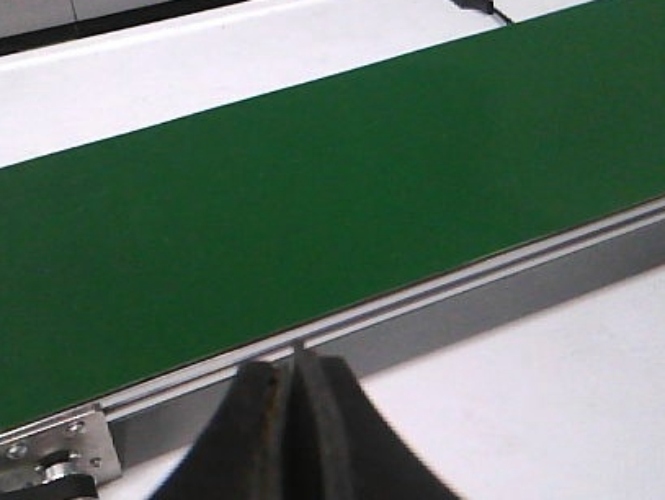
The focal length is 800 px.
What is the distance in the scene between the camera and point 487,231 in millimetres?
392

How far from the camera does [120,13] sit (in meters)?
0.588

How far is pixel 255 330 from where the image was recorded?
353 millimetres

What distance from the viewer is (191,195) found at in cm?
40.0

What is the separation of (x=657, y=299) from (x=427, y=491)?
1.341ft

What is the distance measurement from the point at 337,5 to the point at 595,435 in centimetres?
37.0

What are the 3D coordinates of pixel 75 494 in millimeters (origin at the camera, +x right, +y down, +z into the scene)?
(-106, 101, 329)

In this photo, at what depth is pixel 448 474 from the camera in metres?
0.389

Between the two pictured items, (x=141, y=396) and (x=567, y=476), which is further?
(x=567, y=476)

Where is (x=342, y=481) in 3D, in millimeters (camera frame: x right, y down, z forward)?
(1, 24, 84)

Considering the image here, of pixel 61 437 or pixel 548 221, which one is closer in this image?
pixel 61 437

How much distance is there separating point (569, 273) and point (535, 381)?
0.059 metres

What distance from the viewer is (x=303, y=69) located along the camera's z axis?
0.568 meters

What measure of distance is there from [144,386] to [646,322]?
270 millimetres

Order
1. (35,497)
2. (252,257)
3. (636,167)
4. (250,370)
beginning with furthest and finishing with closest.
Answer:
(636,167) > (252,257) > (35,497) > (250,370)

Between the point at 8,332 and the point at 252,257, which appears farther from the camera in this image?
the point at 252,257

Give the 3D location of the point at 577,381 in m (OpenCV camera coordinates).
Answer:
(0.125, 0.067, 0.421)

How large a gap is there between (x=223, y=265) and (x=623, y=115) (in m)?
0.233

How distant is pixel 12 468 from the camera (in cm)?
33.0

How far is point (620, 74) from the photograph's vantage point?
0.464 metres

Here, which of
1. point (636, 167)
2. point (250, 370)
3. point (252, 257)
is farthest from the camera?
point (636, 167)

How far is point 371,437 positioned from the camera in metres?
0.094

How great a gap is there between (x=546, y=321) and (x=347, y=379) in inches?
13.82
